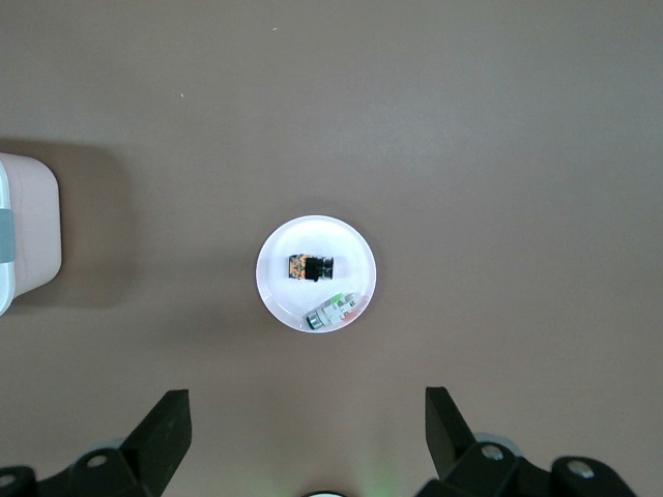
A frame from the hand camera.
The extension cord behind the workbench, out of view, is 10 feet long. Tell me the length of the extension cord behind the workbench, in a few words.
10 feet
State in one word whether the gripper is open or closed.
Open
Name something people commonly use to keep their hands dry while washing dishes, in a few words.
Rubber gloves
Along the viewing direction, how far away is point (210,161)?
Roughly 60.9 cm.
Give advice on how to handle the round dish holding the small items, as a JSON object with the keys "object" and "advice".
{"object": "round dish", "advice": "Keep it level and move it slowly so the small items don't slide off."}
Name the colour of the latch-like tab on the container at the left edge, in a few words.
Muted blue-green
